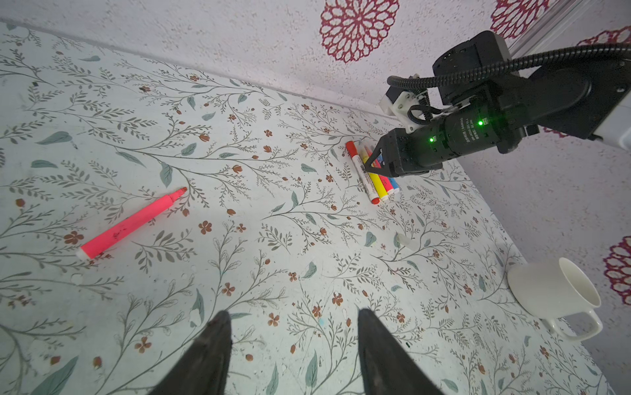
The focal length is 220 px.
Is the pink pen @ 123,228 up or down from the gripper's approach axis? down
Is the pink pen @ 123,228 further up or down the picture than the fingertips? up
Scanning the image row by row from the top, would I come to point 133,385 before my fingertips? no
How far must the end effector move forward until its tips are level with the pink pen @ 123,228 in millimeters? 141
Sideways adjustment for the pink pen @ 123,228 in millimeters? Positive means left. 186
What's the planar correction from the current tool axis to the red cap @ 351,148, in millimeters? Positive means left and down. -124, 43
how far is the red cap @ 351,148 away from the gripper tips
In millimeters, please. 427
